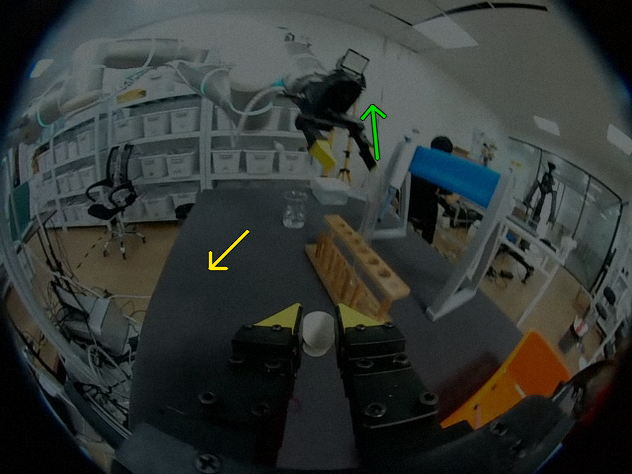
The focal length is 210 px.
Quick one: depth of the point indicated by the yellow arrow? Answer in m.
0.36 meters.
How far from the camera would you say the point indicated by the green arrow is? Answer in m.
2.34 meters.
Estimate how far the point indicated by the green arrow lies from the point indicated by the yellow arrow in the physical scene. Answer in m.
2.77 meters.
